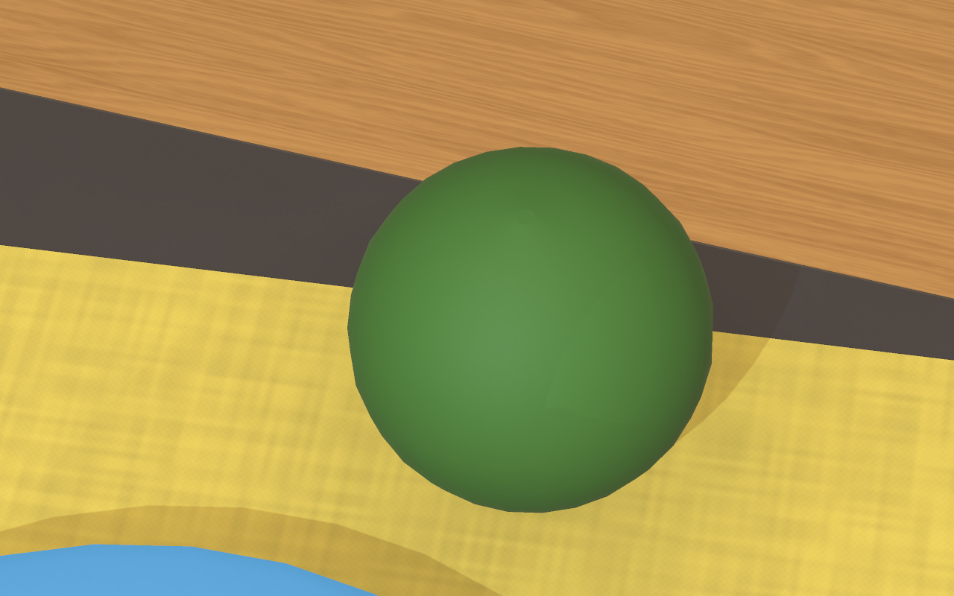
What is the distance between the point at [463, 156] and the ball seen at [531, 329], measured point to point?
I'd say 50.6 in.
Distance of the point at [359, 284] relative to the point at [3, 425]?
Straight line: 3.4 in.
Checking: how far is the point at [463, 156] from my camera right now?
It's 72.1 in away.
Is the camera more than 10 in away from the point at [530, 328]? Answer yes or no.
Yes.
From the camera, how far is the ball seen at [531, 329]?
It's roughly 21.7 in from the lens.
From the camera, how far is the point at [359, 284]?
I'd say 22.6 in.
Is the point at [3, 425] in excess of 20 in from the lens? Answer yes or no.
Yes.
